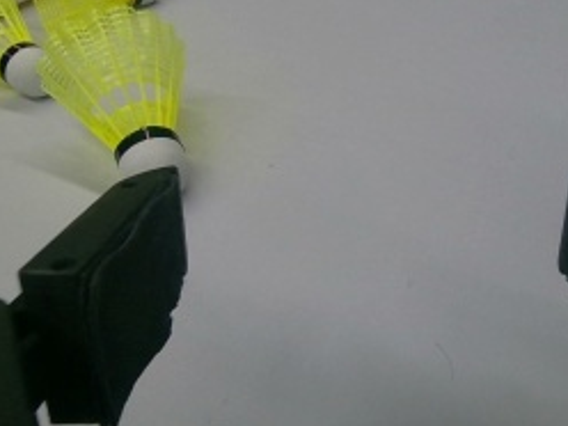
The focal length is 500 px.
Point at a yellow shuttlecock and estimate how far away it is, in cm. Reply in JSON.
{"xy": [113, 69], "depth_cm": 20.4}
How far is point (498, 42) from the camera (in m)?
0.291
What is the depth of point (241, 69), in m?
0.285
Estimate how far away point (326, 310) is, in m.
0.162
